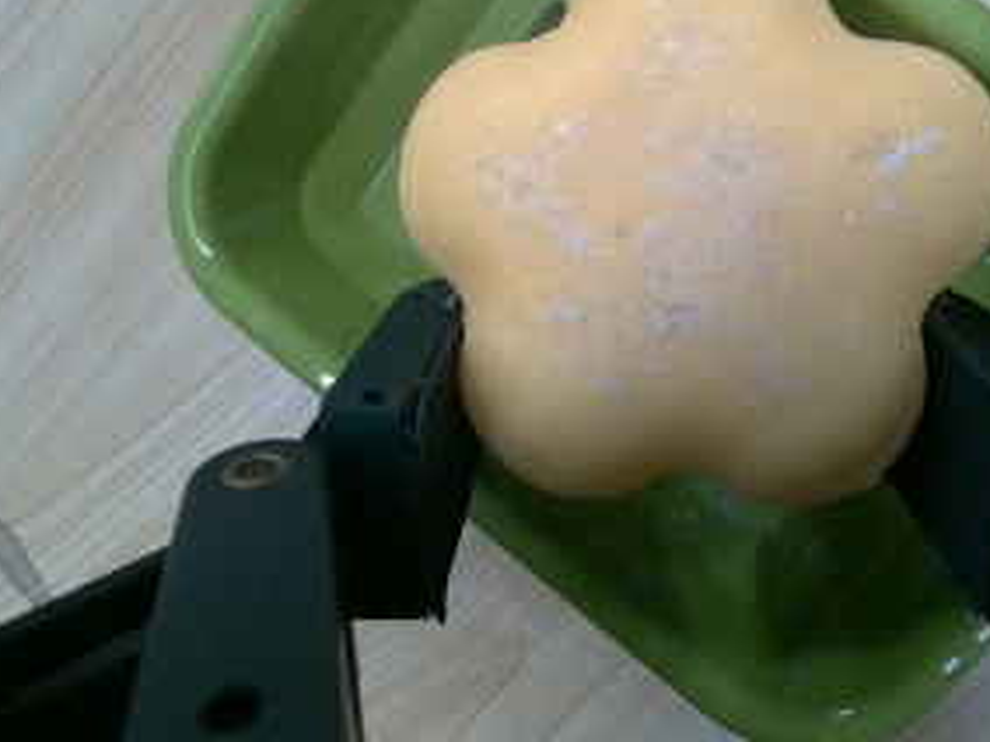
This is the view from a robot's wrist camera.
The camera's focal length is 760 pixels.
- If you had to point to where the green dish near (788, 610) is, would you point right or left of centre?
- right
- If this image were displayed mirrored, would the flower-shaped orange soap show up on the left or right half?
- left
